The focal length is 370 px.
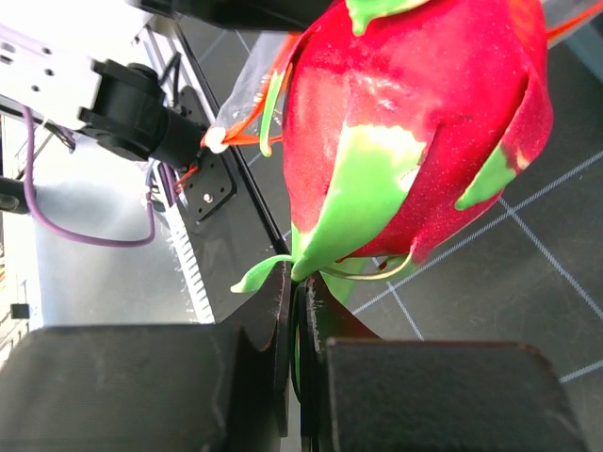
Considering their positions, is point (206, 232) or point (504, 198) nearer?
point (504, 198)

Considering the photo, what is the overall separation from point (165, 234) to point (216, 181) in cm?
11.1

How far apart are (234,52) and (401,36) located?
17.23 inches

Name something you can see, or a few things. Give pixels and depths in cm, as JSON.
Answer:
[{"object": "dragon fruit", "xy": [405, 122], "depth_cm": 9.8}]

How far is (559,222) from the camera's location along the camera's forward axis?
0.827ft

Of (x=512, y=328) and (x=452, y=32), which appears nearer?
(x=452, y=32)

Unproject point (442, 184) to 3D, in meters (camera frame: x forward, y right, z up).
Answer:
(0.104, 0.039, 0.012)

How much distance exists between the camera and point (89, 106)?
1.105 feet

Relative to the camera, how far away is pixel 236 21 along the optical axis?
6.01 inches

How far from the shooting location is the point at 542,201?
0.260 m

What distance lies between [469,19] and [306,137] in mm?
55

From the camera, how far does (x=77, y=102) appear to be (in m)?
0.331

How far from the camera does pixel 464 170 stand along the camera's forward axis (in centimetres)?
10.3

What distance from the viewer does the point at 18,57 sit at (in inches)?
11.76

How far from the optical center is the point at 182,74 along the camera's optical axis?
532mm

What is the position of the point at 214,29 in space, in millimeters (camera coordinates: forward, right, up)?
(517, -125, 277)

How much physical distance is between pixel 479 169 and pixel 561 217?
7.75 inches

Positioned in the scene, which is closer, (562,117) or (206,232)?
(562,117)
